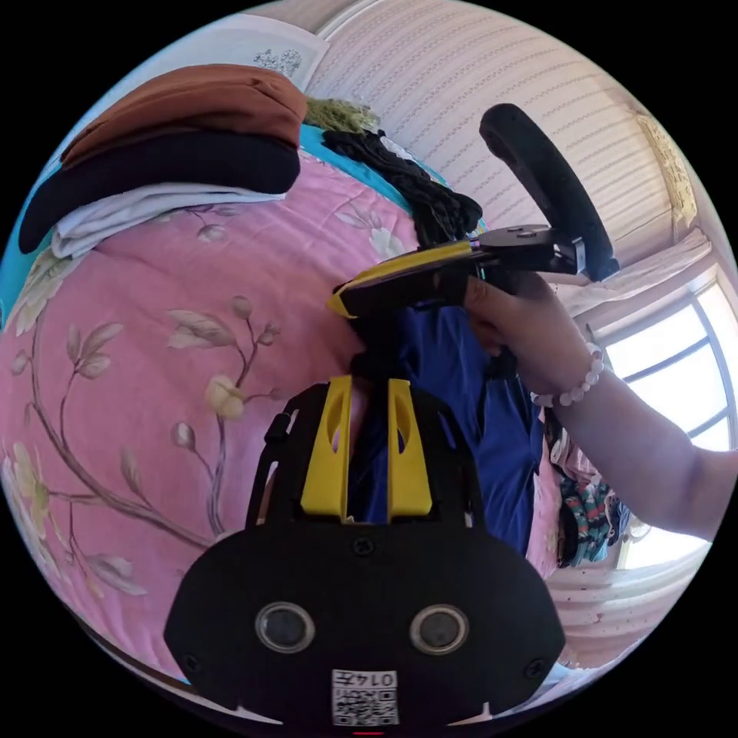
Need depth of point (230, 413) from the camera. 13.6 centimeters.
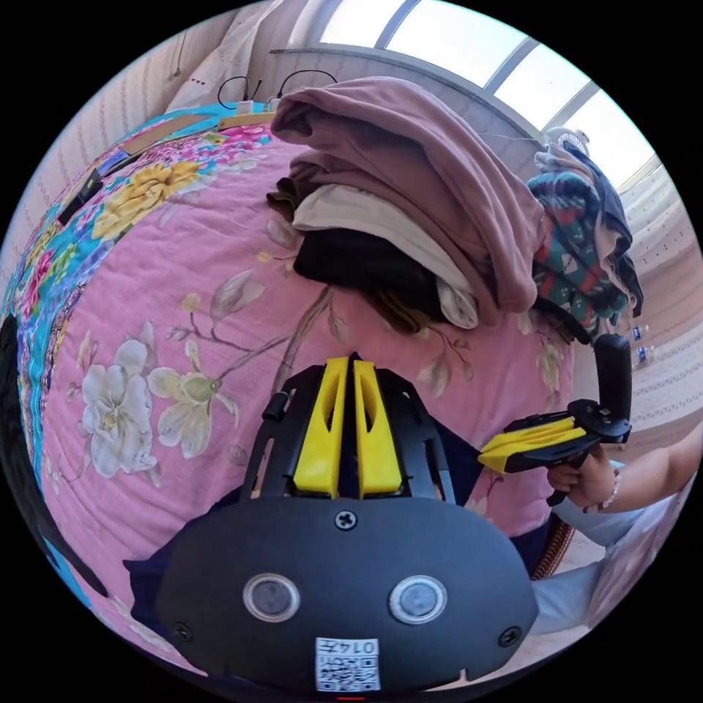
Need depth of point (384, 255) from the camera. 17.1 centimeters.
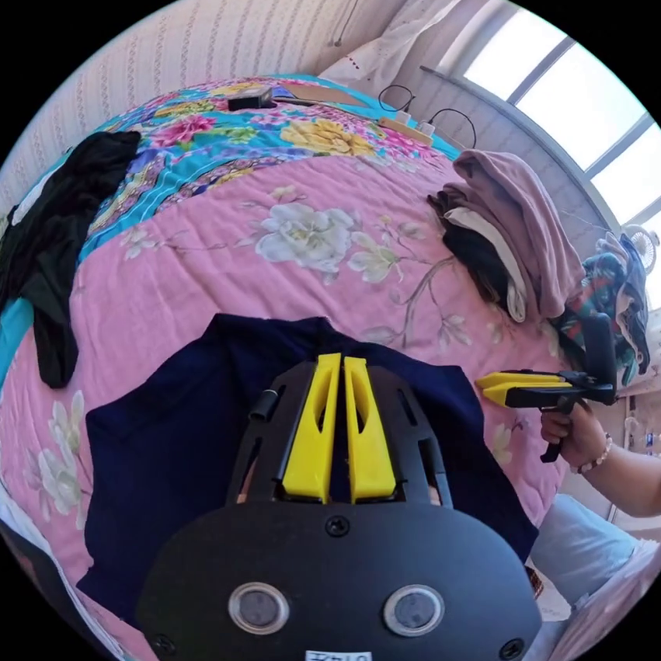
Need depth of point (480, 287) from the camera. 32.9 centimeters.
